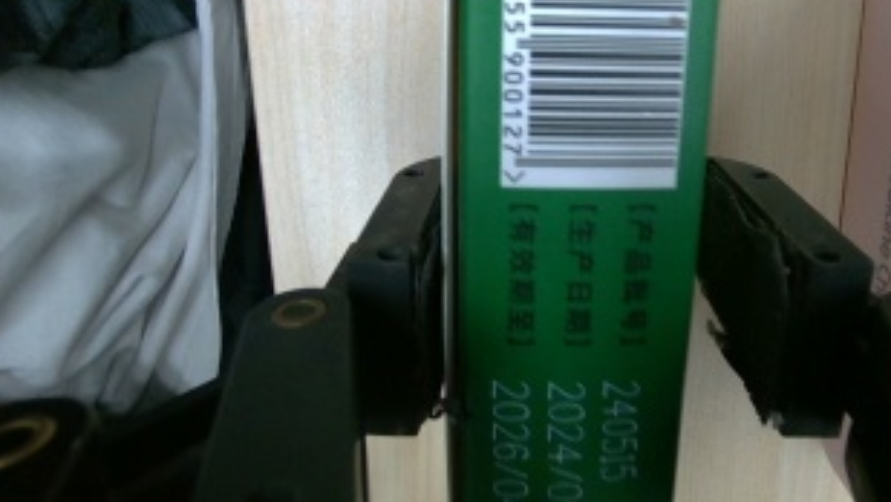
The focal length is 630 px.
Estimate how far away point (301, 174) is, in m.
0.211
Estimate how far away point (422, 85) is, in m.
0.204
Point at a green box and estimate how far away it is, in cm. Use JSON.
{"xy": [572, 111], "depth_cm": 7.1}
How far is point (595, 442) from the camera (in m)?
0.081
